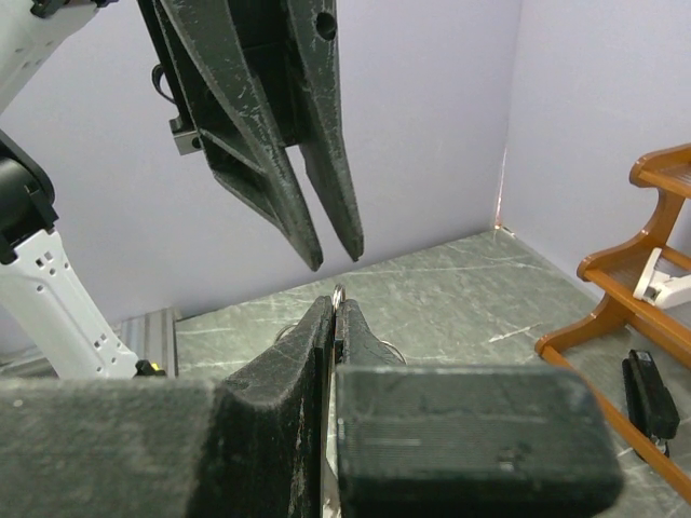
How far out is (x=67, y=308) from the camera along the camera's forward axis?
0.421 metres

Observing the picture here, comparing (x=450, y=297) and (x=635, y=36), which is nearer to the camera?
(x=635, y=36)

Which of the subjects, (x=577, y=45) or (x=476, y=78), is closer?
(x=577, y=45)

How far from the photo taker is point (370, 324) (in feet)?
2.423

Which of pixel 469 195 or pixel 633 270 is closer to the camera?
pixel 633 270

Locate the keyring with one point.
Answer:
[338, 288]

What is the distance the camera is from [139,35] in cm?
57.7

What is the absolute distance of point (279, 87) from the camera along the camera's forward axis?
17.6cm

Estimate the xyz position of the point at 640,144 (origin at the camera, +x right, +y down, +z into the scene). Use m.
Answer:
(0.422, -0.164, 0.616)

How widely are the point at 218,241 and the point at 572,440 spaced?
78.9 cm

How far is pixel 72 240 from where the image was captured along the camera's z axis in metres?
0.683

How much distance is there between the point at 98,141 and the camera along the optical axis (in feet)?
2.049

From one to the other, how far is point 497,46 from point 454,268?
0.422m

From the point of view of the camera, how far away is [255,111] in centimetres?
14.5

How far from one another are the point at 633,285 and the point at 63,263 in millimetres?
655

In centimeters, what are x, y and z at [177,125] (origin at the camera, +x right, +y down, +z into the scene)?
(-8.1, -6.0, 19.3)

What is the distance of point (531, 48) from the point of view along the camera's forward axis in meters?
0.761

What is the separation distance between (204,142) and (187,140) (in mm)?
15
